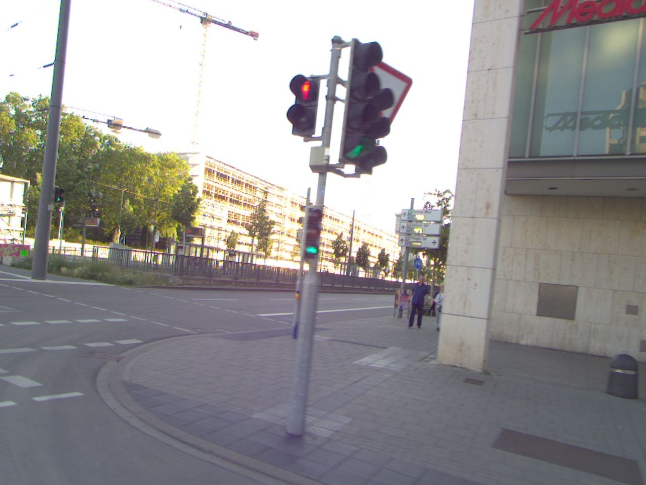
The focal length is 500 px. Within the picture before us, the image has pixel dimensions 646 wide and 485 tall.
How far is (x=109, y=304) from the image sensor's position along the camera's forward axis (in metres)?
13.1

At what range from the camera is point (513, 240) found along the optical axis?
49.3ft

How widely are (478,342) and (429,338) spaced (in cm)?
453

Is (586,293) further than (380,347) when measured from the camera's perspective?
Yes

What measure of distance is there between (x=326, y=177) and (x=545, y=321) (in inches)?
466

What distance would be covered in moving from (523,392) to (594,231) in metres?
7.95

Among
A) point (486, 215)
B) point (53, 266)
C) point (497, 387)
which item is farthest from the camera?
point (53, 266)

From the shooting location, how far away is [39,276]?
16416 mm

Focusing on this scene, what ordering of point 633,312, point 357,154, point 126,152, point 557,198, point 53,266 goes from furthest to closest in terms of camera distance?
point 126,152, point 53,266, point 557,198, point 633,312, point 357,154

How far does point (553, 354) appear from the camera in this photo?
13.3 m

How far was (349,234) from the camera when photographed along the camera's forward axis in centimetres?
6594

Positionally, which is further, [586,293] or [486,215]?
[586,293]

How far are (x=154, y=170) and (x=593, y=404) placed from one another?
240 feet

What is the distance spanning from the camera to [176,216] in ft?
110

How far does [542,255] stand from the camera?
14.7 m

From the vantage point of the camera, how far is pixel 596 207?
14.4 meters

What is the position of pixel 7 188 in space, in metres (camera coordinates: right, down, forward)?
(-37.94, -6.32, 56.99)

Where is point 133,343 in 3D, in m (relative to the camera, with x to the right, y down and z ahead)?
(-3.31, 1.69, 8.32)

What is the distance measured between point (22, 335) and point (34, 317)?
1809mm

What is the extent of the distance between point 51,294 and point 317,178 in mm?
11894

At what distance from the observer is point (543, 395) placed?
798 centimetres

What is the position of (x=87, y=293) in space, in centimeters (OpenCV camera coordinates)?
(-741, 152, 1494)

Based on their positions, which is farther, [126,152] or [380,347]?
[126,152]
